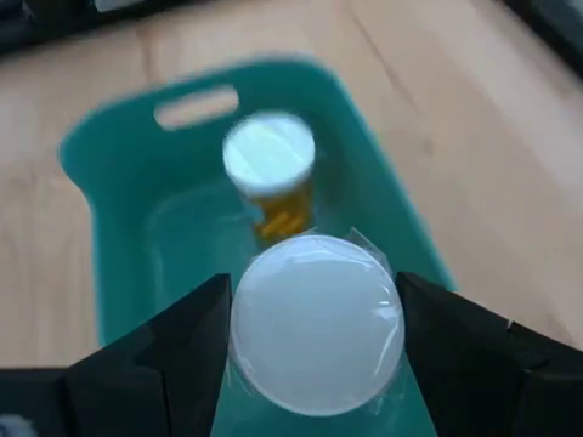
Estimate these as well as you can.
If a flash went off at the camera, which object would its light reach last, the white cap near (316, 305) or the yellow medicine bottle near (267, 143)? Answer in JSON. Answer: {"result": "the yellow medicine bottle"}
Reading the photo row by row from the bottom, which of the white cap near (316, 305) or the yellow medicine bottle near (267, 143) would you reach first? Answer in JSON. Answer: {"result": "the white cap"}
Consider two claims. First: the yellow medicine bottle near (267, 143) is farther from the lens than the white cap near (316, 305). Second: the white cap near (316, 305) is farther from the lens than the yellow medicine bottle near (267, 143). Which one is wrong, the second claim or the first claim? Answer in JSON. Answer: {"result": "the second claim"}
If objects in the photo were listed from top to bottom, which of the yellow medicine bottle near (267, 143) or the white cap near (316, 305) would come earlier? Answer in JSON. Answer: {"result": "the yellow medicine bottle"}
